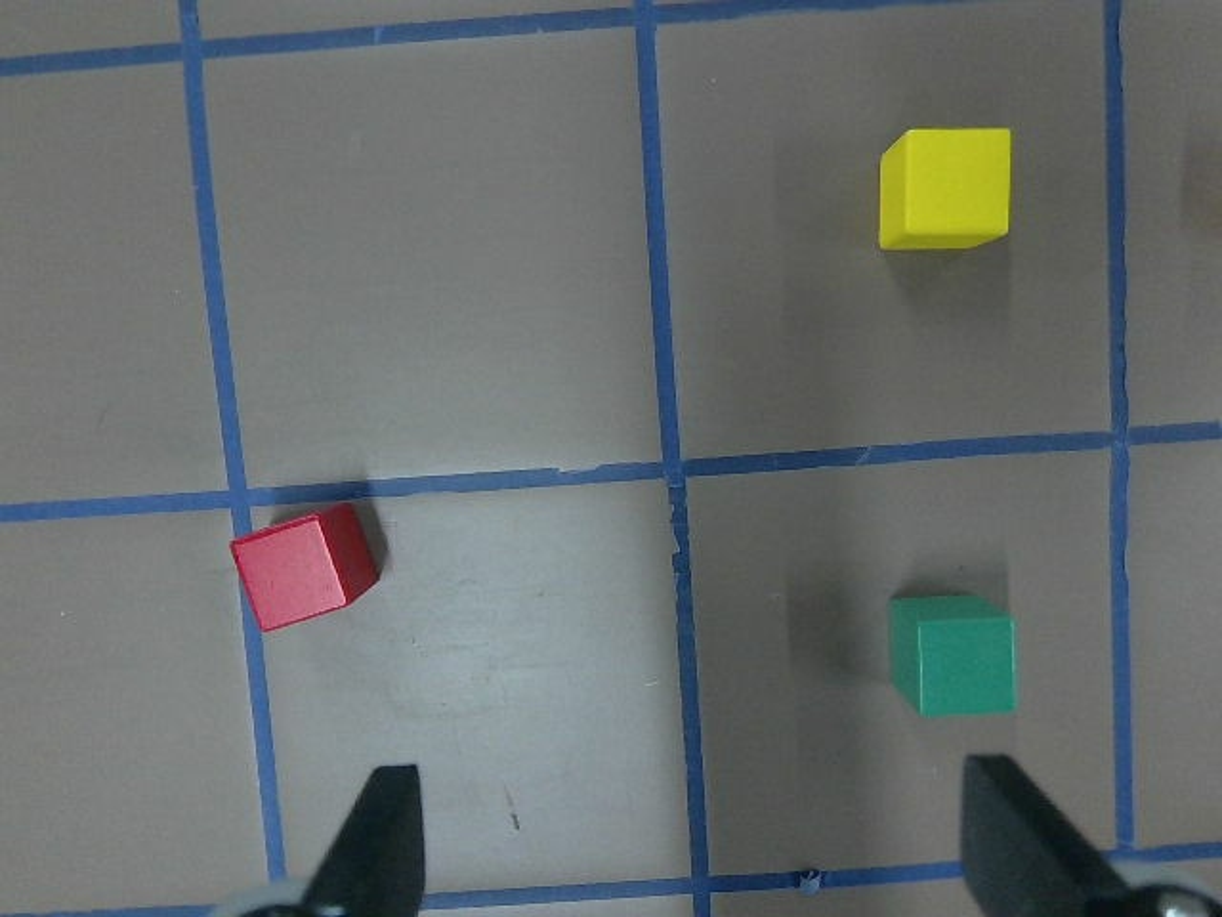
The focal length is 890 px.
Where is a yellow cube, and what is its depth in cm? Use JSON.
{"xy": [944, 176], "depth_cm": 41.8}
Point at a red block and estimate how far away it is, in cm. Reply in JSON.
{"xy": [302, 568], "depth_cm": 43.9}
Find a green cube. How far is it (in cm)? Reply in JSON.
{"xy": [951, 640], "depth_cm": 43.8}
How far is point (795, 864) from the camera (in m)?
0.501
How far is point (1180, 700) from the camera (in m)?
0.489
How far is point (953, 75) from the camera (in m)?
0.461
